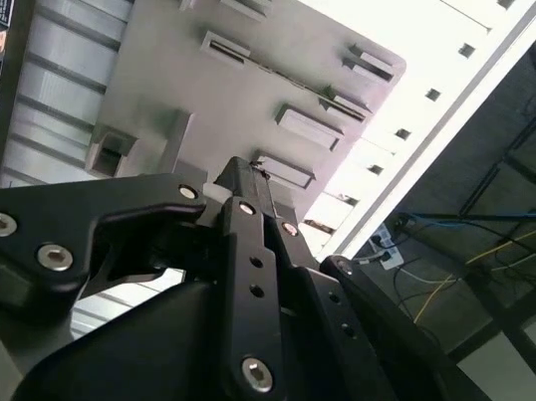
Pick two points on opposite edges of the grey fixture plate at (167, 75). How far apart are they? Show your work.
True span ~ 21.4 cm
Edge pixels: (122, 41), (341, 161)
Span in the image = sqrt((341 - 122)**2 + (161 - 41)**2) = 250 px
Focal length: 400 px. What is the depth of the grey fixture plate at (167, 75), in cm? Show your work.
Depth = focal length * true span / span in the image = 400 * 21.4 / 250 = 34.2 cm
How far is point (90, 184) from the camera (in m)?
0.10
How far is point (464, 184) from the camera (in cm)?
125.3
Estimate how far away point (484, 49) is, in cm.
31.3
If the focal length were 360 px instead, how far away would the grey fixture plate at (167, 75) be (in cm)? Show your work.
Depth = focal length * true span / span in the image = 360 * 21.4 / 250 = 30.8 cm
